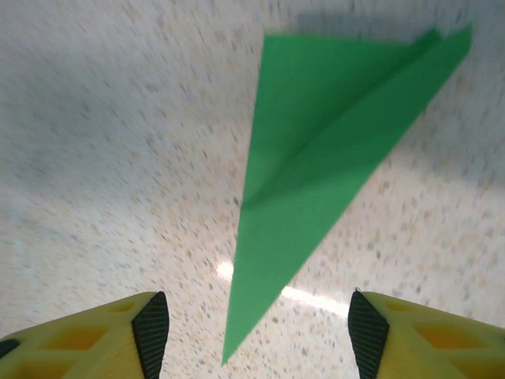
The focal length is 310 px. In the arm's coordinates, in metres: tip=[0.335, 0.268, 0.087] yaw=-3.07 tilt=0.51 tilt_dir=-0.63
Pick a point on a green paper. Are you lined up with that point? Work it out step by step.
Green paper: pixel (337, 100)
Where the gripper would land: (315, 238)
Error right in the picture ~ 0.010 m
Error up in the picture ~ 0.070 m
Picture right, in the arm's axes = (cos(yaw), sin(yaw)) = (cos(-3.07), sin(-3.07)) = (-0.997, -0.072)
Picture up, in the arm's axes = (-sin(yaw), cos(yaw)) = (0.072, -0.997)
Move = error right * picture right + error up * picture up = 0.010 * (-0.997, -0.072) + 0.070 * (0.072, -0.997) = (-0.005, -0.071) m
New position = tip + move = (0.335, 0.268) + (-0.005, -0.071) = (0.330, 0.197) m
Length of the move = sqrt((-0.005)**2 + (-0.071)**2) = 0.071 m
Lined up (within 0.02 m)? 0.071 >= 0.02, so no
